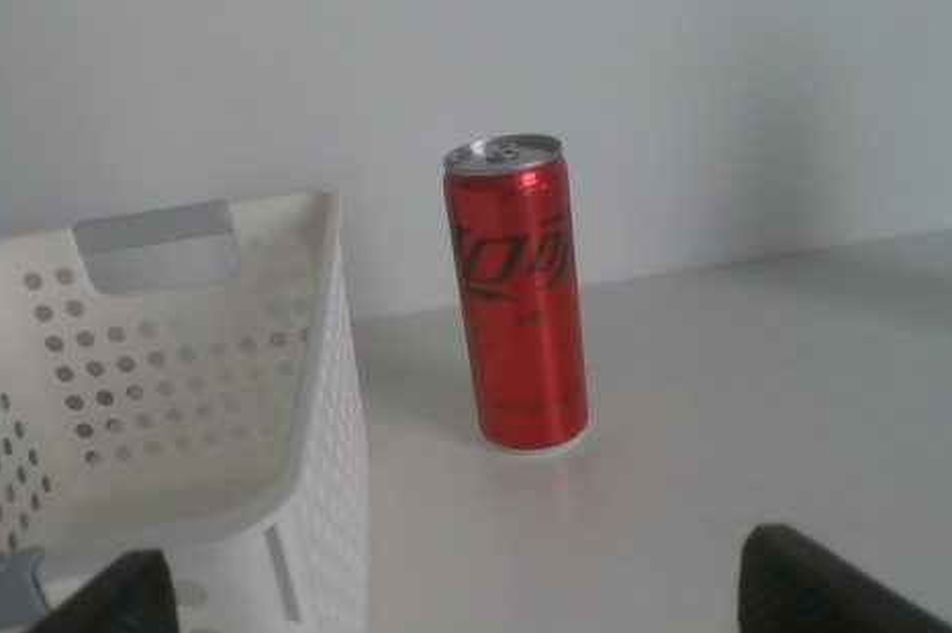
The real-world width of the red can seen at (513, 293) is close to 5.3 cm.
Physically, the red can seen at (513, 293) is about 15.0 cm in length.
